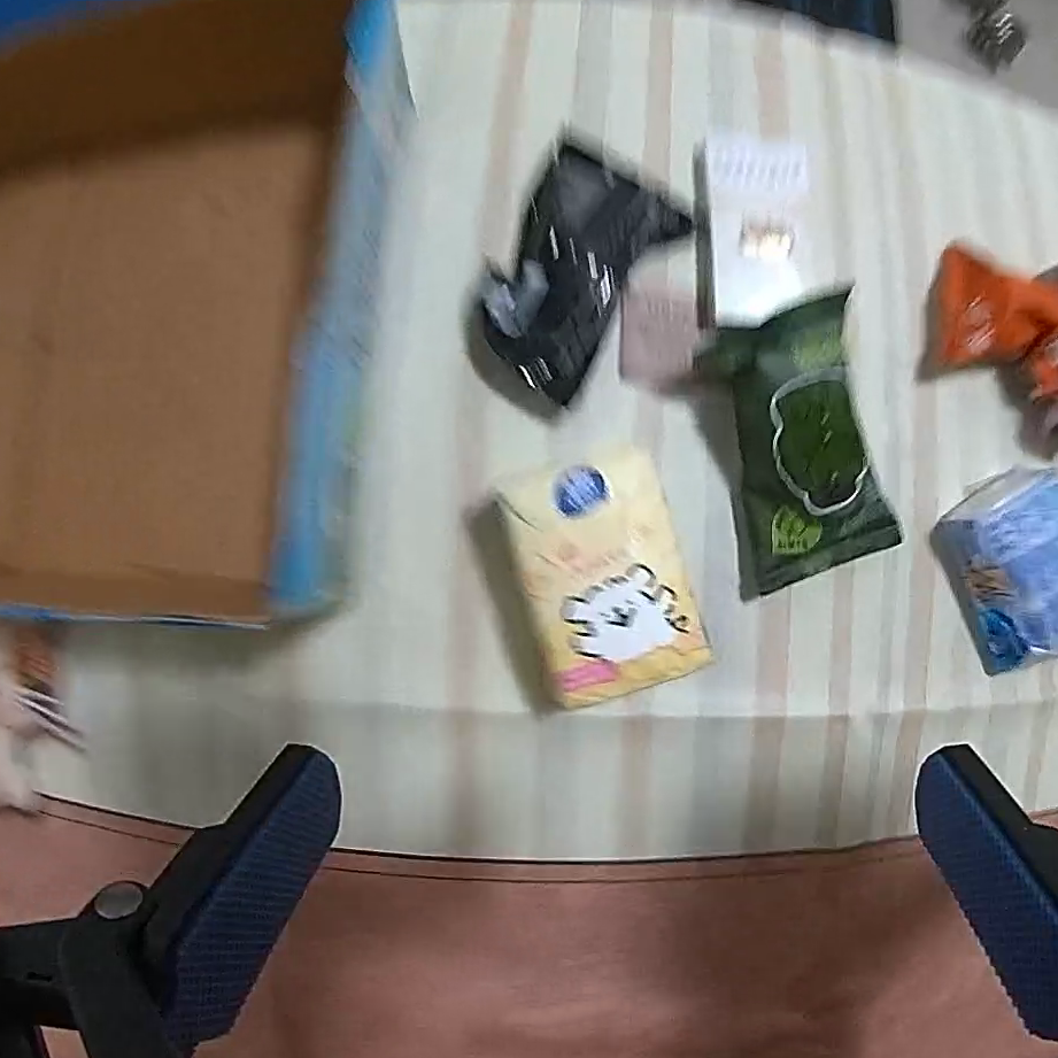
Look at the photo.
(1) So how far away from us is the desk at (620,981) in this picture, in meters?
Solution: 0.31
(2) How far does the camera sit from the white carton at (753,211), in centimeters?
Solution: 32
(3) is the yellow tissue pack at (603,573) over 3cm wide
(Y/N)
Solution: Y
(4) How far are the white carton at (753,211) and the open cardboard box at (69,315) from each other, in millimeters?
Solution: 353
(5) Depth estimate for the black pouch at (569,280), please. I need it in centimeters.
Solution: 28
